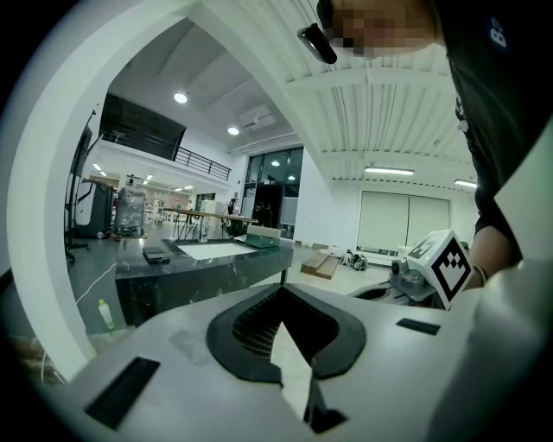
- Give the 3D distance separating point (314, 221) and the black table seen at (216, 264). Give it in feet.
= 16.0
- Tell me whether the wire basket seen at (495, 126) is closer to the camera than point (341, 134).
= Not in frame
